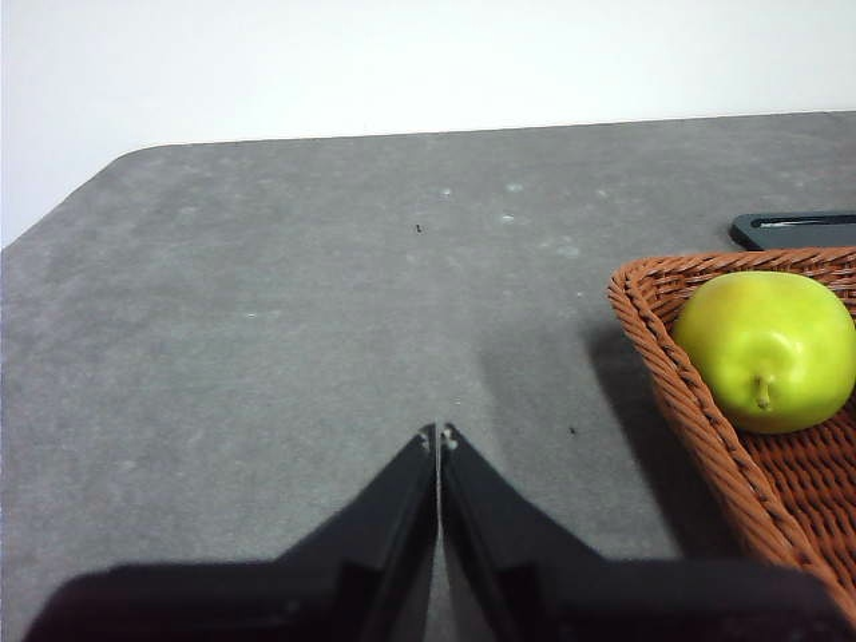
The left-right offset of the green pear-like fruit with respect to the end effector is 0.127 m right.
Along the camera's viewing axis, the green pear-like fruit is 0.234 m out.
